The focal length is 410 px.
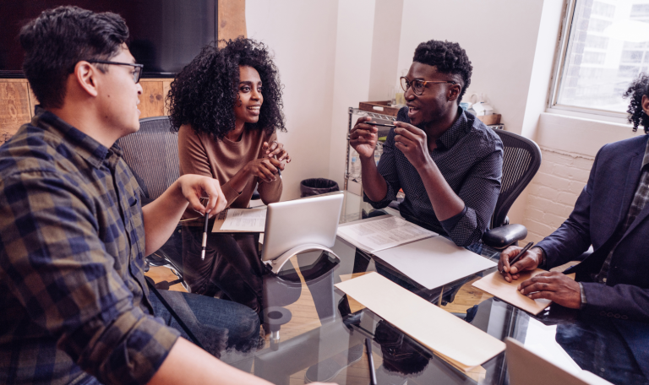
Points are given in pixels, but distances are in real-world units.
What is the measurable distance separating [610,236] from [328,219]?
86 centimetres

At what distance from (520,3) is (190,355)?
2.90 metres

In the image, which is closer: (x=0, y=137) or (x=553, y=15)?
(x=0, y=137)

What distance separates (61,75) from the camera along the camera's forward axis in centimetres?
71

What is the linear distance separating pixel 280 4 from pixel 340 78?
2.56 feet

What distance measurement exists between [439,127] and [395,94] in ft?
5.26

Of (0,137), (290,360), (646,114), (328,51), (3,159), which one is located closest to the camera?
(3,159)

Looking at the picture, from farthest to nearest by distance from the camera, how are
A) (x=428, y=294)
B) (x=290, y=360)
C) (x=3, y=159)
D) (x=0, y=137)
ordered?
(x=0, y=137) → (x=428, y=294) → (x=290, y=360) → (x=3, y=159)

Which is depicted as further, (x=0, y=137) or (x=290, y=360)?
(x=0, y=137)

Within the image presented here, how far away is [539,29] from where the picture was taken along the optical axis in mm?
2572

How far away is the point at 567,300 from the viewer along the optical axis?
39.3 inches

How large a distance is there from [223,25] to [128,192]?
226 cm

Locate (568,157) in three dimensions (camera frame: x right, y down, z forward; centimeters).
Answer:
(160, -23, 267)

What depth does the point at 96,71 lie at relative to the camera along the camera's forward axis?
0.74 metres

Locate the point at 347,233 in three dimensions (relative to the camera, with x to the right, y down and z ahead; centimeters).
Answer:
(8, 14, 141)

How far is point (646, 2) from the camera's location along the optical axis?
7.84 ft

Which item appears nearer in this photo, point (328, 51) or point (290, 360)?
point (290, 360)

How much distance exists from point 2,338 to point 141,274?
263 millimetres

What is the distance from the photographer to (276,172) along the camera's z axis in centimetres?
165

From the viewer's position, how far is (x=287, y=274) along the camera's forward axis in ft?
3.80

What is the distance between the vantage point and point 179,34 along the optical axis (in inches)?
105

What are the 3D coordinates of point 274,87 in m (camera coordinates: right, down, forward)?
(-0.25, -0.53, 2.06)

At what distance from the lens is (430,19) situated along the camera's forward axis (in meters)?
3.10
